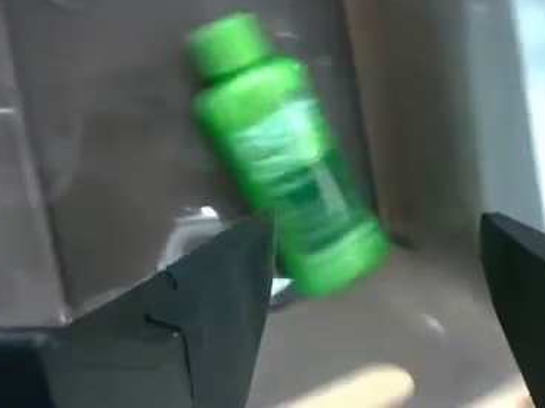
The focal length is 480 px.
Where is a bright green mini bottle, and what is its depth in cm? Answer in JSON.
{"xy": [287, 196], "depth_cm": 15.6}
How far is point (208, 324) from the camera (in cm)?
6.7
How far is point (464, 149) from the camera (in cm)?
16.3
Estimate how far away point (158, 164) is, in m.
0.168
